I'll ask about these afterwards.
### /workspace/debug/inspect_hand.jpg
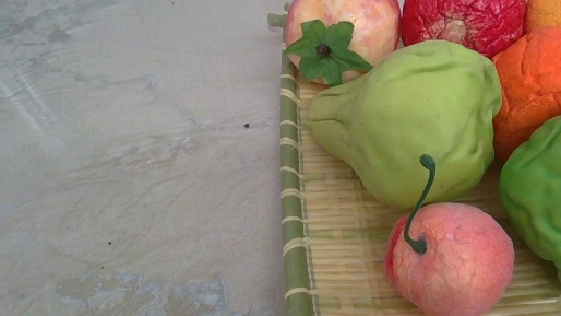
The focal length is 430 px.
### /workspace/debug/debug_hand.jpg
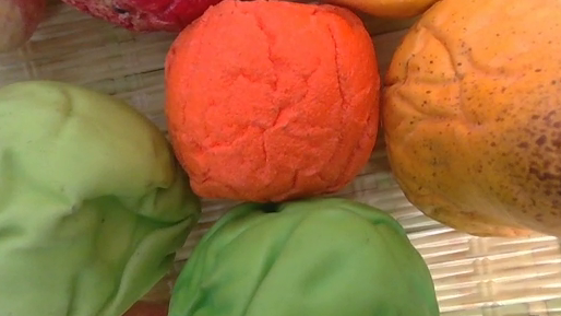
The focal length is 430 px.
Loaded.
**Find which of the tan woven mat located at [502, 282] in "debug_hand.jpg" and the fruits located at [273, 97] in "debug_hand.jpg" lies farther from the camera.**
The tan woven mat

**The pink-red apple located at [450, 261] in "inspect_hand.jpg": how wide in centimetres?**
Around 4.2cm

